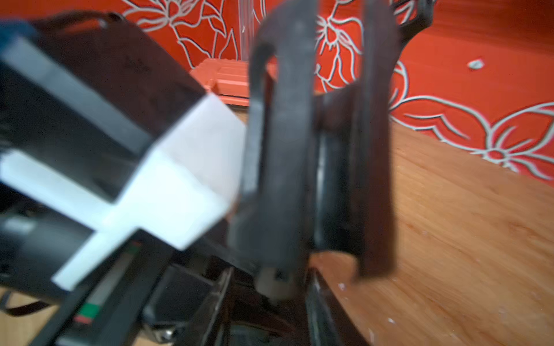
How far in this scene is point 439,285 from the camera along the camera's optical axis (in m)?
0.217

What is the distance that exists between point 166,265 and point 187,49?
66.0 cm

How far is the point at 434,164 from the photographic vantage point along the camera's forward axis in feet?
1.183

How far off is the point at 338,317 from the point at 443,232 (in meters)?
0.290

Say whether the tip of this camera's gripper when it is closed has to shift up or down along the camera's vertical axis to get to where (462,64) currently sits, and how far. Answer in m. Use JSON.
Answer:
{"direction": "up", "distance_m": 0.238}

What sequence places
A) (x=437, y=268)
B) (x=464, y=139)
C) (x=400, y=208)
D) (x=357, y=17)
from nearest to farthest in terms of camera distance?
(x=437, y=268), (x=400, y=208), (x=464, y=139), (x=357, y=17)

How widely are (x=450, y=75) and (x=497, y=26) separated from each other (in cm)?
8.2

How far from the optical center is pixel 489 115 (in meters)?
0.377

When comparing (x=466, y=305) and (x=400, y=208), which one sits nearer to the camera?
(x=466, y=305)

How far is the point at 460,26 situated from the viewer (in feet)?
1.166

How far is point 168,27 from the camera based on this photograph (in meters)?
0.529

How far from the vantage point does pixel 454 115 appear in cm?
41.2

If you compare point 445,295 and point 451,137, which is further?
point 451,137

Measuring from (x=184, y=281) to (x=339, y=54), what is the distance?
59.1cm

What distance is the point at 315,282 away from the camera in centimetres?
8.5

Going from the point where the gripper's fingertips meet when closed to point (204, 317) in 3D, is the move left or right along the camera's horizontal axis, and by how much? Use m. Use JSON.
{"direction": "left", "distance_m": 0.024}

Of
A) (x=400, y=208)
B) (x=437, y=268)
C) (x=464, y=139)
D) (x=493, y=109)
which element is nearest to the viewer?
(x=437, y=268)

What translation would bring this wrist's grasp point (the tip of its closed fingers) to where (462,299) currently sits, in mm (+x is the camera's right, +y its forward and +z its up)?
(205, 113, -80)

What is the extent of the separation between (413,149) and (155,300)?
46.7 centimetres

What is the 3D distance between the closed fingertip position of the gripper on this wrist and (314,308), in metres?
0.022

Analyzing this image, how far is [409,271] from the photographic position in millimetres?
226

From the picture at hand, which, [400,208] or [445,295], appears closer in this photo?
[445,295]

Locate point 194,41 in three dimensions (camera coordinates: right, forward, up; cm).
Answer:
(-23.5, 59.2, 36.2)

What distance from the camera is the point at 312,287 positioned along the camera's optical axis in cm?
8.6

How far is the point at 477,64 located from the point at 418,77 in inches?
3.52

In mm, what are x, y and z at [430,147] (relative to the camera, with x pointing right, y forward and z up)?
(328, 397, 40)

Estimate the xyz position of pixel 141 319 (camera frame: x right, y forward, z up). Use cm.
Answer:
(-5.3, 8.0, -5.8)
